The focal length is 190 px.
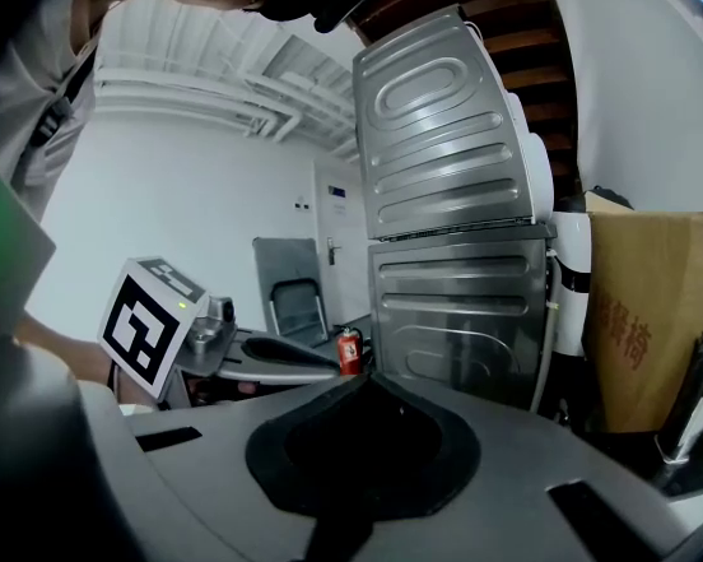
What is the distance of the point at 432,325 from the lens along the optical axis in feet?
1.653

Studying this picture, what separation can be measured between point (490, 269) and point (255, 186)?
1.994 metres

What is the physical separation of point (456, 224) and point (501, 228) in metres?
0.108

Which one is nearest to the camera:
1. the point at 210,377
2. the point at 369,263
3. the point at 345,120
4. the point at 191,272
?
the point at 210,377

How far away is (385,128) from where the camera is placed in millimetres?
505

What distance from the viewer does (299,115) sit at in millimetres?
1438

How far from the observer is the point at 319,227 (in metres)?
2.204

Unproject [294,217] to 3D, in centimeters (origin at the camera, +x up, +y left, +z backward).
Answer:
(68.1, 61.2, -197.8)

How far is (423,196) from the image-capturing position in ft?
1.548

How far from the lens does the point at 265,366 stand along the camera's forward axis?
0.452 ft

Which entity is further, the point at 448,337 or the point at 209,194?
the point at 209,194

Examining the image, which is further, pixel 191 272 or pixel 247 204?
pixel 247 204

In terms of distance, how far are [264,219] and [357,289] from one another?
58.22 inches

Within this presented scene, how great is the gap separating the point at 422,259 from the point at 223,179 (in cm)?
184.5

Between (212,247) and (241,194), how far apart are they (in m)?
0.561

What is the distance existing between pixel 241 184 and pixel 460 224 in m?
1.887

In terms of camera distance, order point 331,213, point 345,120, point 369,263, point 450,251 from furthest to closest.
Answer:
point 331,213 > point 345,120 > point 369,263 > point 450,251

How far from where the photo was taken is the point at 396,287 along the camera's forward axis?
569mm

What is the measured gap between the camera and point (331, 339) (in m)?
2.075

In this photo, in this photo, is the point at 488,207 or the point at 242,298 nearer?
the point at 488,207

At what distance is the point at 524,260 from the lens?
13.01 inches

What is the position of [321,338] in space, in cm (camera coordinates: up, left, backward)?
(-60.4, 32.0, -197.8)

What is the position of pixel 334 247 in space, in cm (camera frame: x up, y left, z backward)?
(41.2, 21.5, -236.5)
